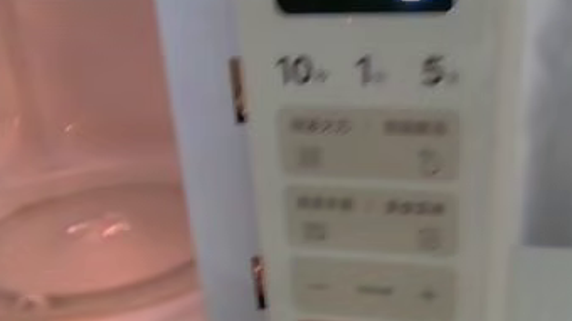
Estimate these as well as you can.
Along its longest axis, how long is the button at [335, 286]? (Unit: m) 0.056
